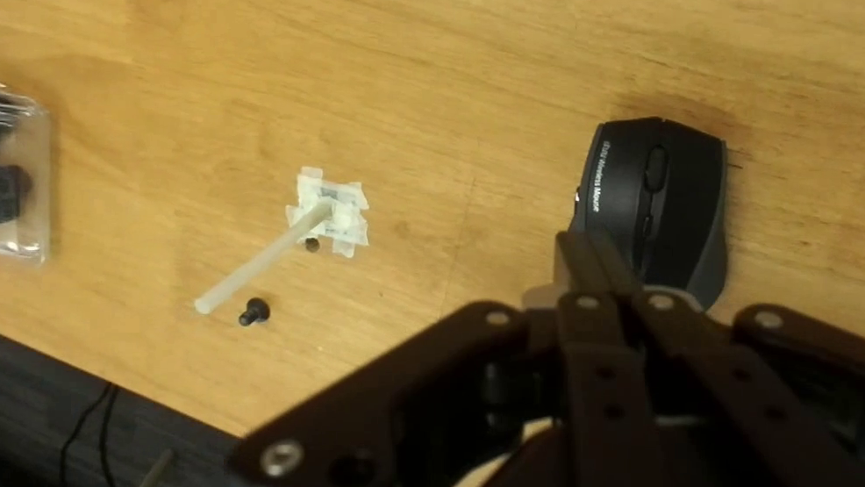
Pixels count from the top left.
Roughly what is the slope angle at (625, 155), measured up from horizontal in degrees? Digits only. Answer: 29
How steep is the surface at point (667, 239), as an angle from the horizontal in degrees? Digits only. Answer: 19
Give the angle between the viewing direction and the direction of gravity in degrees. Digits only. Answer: 29
